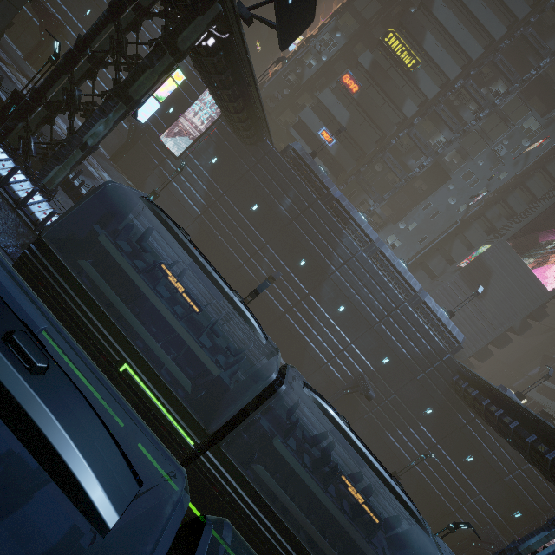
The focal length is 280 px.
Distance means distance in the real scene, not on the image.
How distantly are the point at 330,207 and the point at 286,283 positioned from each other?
7.92 metres

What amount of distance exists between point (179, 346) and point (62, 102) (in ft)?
38.6

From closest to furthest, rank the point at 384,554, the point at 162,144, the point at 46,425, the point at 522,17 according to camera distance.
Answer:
the point at 46,425, the point at 384,554, the point at 162,144, the point at 522,17

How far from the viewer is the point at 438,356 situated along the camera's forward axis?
81.4 ft

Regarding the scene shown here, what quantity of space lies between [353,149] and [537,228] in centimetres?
4288

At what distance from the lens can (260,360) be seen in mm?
21578

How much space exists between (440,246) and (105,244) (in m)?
40.4

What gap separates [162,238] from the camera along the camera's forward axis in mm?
22734

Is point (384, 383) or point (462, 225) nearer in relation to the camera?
point (384, 383)

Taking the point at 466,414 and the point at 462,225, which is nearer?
the point at 466,414

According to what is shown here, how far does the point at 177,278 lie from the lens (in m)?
8.32

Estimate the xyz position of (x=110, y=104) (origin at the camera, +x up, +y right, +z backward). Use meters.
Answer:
(7.50, -7.24, -12.03)

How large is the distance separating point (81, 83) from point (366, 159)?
3132 centimetres

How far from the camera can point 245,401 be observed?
8.40 meters

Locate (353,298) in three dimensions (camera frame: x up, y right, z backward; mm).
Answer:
(-1907, 6810, -24906)

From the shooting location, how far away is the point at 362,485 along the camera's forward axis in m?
21.0

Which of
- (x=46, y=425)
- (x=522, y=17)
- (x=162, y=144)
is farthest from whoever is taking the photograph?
(x=522, y=17)

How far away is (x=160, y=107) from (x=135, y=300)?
22730mm

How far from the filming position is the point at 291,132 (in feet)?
110

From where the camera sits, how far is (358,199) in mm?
36281

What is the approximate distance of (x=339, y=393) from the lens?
25406 millimetres

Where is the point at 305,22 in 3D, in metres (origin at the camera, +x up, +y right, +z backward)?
(11.11, 1.23, -12.07)

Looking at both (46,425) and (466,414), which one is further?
(466,414)
